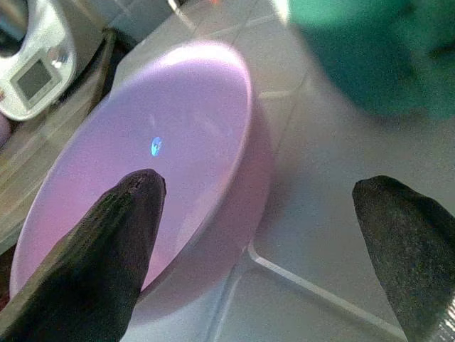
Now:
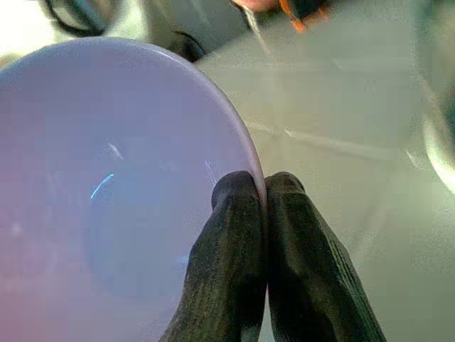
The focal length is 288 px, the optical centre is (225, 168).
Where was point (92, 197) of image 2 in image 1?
out of view
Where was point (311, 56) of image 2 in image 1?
[229, 21]
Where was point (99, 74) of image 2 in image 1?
out of view
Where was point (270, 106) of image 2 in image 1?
hidden
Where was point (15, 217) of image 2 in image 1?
out of view
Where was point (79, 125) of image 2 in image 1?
out of view
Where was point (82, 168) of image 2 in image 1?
out of view
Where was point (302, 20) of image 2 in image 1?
out of view
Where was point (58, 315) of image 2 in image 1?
out of view
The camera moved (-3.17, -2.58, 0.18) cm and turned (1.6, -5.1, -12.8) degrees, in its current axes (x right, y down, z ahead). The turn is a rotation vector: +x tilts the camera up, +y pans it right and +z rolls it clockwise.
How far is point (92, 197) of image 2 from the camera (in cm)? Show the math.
In image 1: out of view, so can't triangulate
Estimated depth: about 14.6 cm
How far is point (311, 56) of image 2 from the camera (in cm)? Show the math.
In image 1: (229, 21)
Lens distortion: small
Without the rotation = (229, 21) rotated by (-1.6, 5.1, 12.8) degrees = (286, 37)
Shift in x = 286 - 311 = -25 px
Pixels from centre = 286 - 225 = 61 px
Depth = (focal length * move right - pixels from centre * move ahead) / shift = (288 * (-3.17) - 61 * 0.18) / (-25) = (-912.96 - 10.98) / (-25) = -923.94 / (-25) = 37.0 cm
